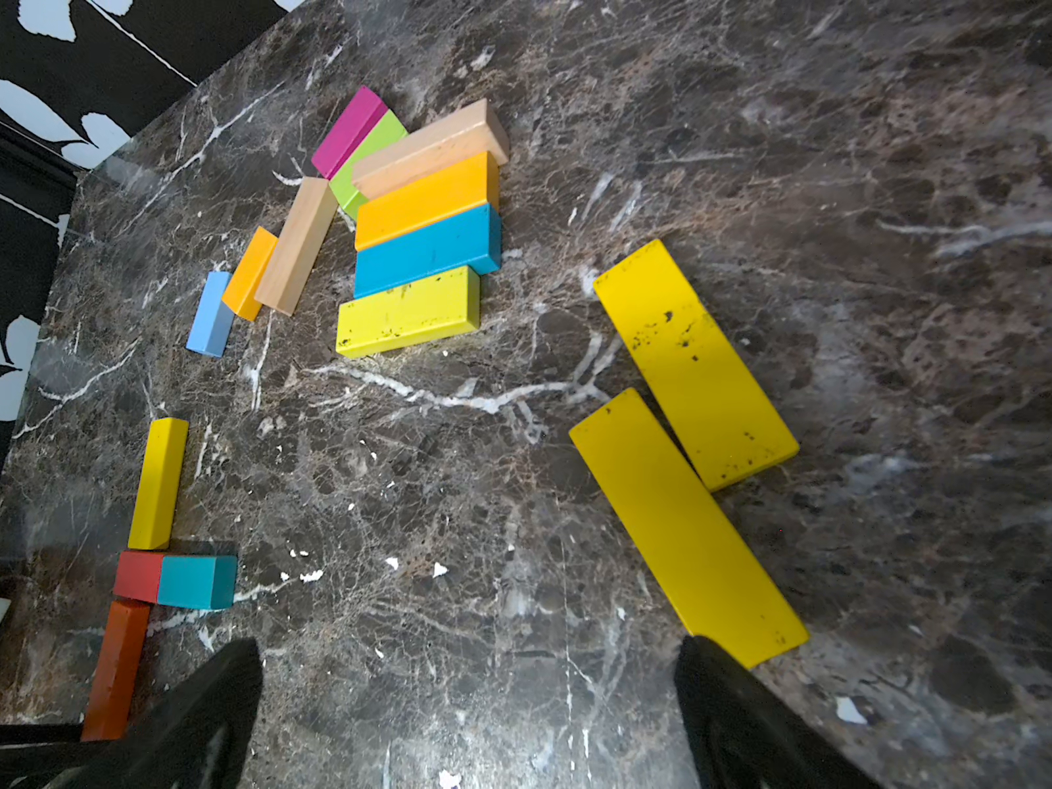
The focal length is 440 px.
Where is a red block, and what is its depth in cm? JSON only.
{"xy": [137, 584], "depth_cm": 31.2}
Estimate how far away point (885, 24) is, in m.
0.167
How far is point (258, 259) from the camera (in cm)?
32.4
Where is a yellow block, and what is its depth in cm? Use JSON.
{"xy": [720, 590], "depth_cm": 14.4}
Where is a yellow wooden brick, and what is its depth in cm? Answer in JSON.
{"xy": [461, 187], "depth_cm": 23.7}
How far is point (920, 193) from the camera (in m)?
0.151
